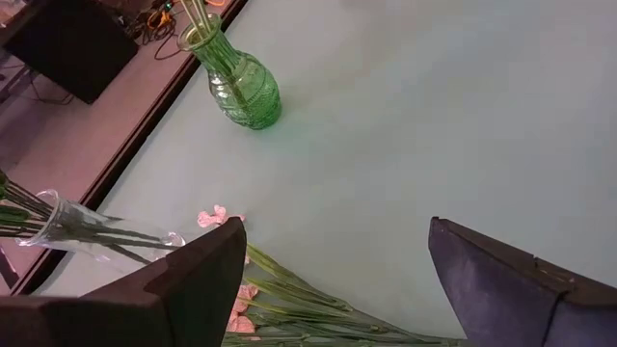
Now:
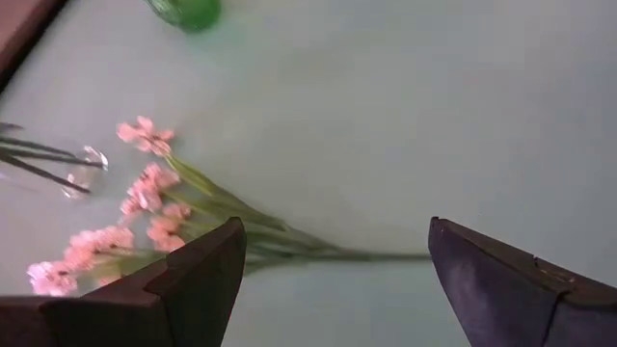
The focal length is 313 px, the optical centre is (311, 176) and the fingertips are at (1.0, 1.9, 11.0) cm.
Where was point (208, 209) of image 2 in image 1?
[273, 289]
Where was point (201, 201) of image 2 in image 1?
[267, 282]
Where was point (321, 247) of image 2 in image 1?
[386, 330]
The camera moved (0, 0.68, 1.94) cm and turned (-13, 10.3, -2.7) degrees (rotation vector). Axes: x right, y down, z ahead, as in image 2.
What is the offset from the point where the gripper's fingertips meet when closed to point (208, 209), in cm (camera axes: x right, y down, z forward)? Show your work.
In image 1: (273, 289)
Lens distortion: small
Without the rotation = (273, 289) rotated by (13, -10.3, 2.7) degrees = (214, 213)
Shift in x = 214 - 208 = 6 px, too small to triangulate
Depth by eye: about 27.2 cm
Right of the camera = (x - centre x) * depth / focal length = (208 - 311) * 27.2 / 313 = -9.0 cm
Down from the camera = (y - centre y) * depth / focal length = (209 - 176) * 27.2 / 313 = 2.9 cm
From the fingertips = (right, down, depth) - fingertips = (-9.0, 2.9, 27.2) - (1.0, 1.9, 11.0) = (-10.0, 1.0, 16.2) cm
Between the fingers? no
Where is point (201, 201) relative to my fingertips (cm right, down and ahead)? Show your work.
In image 1: (267, 282)
Lens distortion: small
Without the rotation = (267, 282) rotated by (13, -10.3, 2.7) degrees = (208, 206)
Shift in x = 208 - 201 = 7 px, too small to triangulate
Depth by eye: about 27.6 cm
Right of the camera = (x - centre x) * depth / focal length = (201 - 311) * 27.6 / 313 = -9.7 cm
Down from the camera = (y - centre y) * depth / focal length = (201 - 176) * 27.6 / 313 = 2.2 cm
From the fingertips = (right, down, depth) - fingertips = (-9.7, 2.2, 27.6) - (1.0, 1.9, 11.0) = (-10.7, 0.3, 16.6) cm
Between the fingers? no
